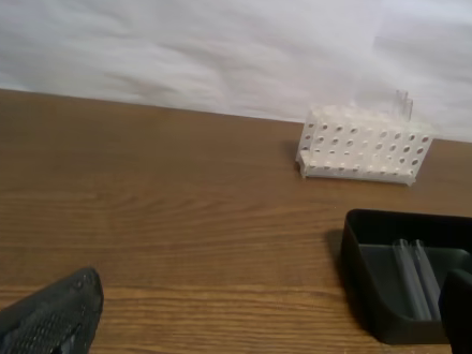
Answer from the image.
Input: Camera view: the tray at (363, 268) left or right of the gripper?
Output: right
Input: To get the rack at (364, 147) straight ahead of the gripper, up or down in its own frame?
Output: down
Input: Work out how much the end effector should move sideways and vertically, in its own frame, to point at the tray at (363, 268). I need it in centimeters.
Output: 7.6 cm to the right and 15.6 cm down
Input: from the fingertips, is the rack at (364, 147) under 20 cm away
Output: no
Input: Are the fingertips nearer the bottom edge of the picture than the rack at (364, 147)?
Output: yes
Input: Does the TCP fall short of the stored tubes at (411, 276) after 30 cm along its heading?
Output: no
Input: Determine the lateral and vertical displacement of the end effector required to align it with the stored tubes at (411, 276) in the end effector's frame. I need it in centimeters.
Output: 13.6 cm to the right and 19.3 cm down
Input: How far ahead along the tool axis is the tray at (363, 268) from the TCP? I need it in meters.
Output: ~0.176 m
